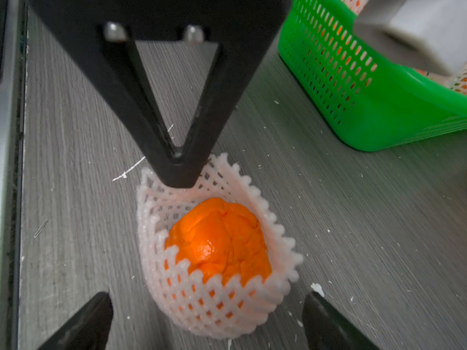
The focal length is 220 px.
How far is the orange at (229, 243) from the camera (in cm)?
11.6
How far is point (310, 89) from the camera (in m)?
0.26
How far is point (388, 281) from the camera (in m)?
0.18
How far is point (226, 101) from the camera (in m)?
0.07
